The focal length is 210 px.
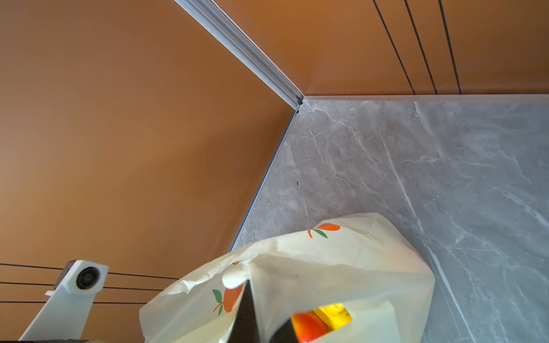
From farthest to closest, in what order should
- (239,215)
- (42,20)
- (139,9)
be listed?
1. (239,215)
2. (139,9)
3. (42,20)

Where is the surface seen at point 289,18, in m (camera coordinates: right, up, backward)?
(0.030, 0.283, -0.404)

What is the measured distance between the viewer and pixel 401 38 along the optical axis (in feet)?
1.104

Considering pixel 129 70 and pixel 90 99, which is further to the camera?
pixel 129 70

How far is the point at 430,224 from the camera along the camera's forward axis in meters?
0.334

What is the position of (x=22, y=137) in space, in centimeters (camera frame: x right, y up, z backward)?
(-45.7, 5.8, -35.9)

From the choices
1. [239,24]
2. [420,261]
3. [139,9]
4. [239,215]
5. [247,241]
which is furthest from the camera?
[239,215]

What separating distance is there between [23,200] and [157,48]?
15.05 inches

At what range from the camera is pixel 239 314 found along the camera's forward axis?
0.234ft

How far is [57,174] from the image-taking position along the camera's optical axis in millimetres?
401

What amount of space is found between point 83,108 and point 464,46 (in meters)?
0.661

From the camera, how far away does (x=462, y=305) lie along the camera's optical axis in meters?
0.284

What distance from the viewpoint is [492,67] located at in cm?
31.3

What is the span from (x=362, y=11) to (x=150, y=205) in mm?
583

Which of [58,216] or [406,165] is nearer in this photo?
[406,165]

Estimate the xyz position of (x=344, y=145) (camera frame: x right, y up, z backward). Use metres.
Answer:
(0.158, 0.057, -0.488)

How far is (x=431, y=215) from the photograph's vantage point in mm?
336

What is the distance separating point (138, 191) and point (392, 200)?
1.791ft

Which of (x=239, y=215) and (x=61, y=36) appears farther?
(x=239, y=215)

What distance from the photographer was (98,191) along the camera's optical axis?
45.0cm

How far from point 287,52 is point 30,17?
1.585 feet

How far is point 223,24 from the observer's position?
0.491 metres

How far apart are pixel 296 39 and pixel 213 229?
53.1cm
